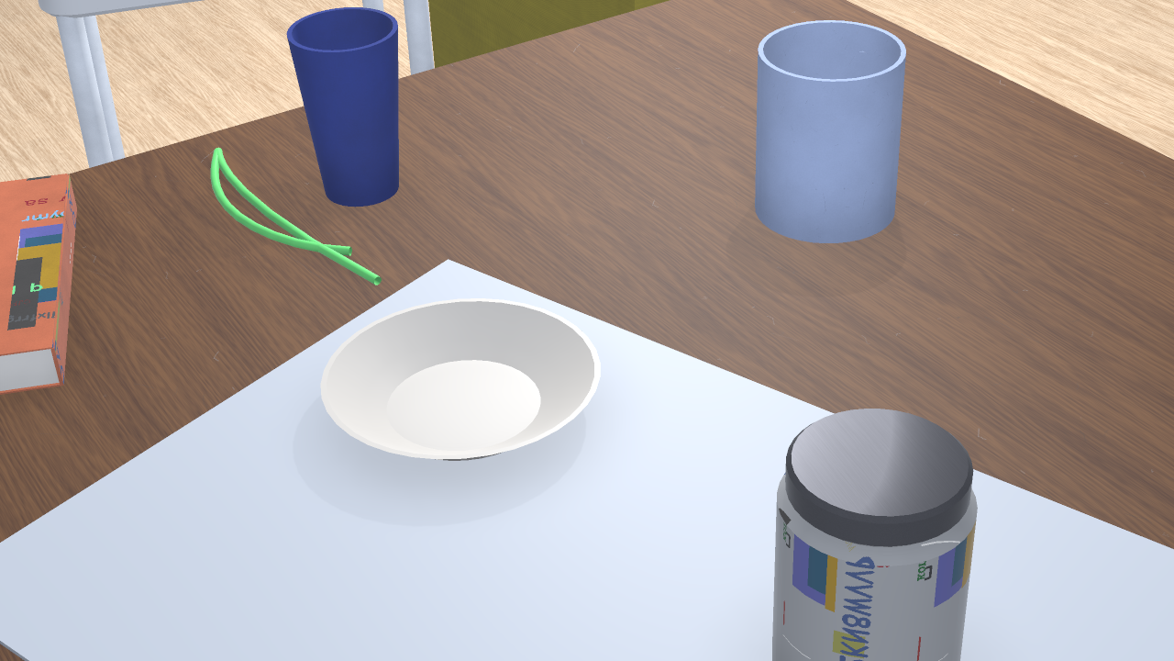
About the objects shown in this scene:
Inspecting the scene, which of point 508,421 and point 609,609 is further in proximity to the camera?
point 508,421

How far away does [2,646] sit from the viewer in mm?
766

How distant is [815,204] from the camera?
1.017 metres

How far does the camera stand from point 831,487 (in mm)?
655

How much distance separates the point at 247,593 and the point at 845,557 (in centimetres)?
28.9

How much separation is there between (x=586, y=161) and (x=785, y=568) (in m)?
0.500

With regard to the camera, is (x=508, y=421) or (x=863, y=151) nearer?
(x=508, y=421)

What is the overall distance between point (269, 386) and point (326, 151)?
204mm

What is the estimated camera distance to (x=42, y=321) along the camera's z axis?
94.2 cm

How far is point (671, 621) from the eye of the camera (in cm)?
75.9

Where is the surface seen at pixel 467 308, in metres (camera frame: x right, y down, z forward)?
(-0.066, -0.012, 0.941)

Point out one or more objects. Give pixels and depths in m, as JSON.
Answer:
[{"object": "plate", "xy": [460, 378], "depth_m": 0.915}, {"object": "jar", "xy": [873, 541], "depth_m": 0.645}]

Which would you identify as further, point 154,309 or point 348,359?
point 154,309

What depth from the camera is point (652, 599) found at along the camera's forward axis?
0.772m

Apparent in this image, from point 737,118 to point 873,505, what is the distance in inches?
22.34

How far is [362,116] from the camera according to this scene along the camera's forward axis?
41.34 inches

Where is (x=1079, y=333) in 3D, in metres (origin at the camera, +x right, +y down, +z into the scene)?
(0.270, 0.002, 0.940)

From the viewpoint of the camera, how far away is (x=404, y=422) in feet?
2.900
